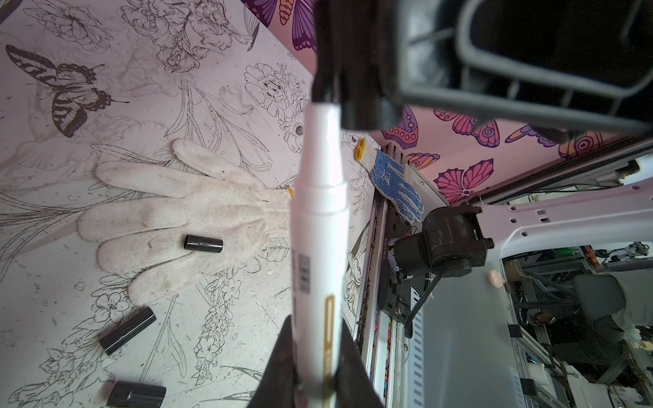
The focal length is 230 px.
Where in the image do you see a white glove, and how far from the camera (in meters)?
(169, 211), 0.227 meters

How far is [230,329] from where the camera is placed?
0.227m

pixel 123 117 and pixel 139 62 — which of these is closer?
pixel 123 117

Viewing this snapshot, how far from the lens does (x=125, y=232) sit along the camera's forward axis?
202 millimetres

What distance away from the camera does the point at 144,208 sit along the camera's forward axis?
0.707 feet

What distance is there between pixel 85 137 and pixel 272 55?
33.3cm

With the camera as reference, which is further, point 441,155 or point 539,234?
point 441,155

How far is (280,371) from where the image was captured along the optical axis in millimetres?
65

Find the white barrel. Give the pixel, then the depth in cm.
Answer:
[320,211], 4.7 cm

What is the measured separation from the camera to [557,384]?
66.6cm

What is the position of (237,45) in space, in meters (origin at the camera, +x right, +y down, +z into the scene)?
(-0.129, -0.245, 0.389)

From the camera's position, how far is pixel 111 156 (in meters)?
0.220

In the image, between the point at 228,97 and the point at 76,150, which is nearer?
the point at 76,150

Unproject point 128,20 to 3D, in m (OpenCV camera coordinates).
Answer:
(-0.230, -0.209, 0.285)

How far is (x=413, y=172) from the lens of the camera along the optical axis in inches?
24.60

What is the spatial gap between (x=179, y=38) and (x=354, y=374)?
41.5cm

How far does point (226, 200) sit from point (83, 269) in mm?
129

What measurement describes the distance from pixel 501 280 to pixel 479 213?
0.523 metres

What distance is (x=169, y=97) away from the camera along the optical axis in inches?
11.01
